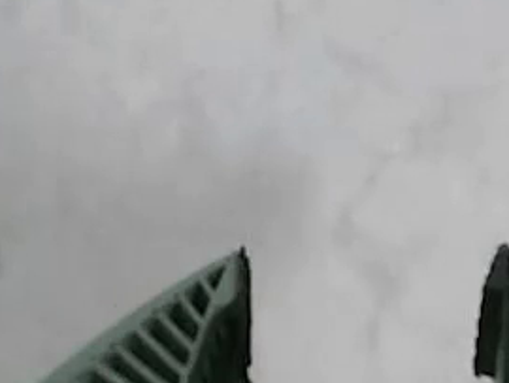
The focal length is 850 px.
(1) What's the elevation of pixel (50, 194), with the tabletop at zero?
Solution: About 0.0 cm
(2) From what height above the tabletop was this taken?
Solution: About 18.5 cm
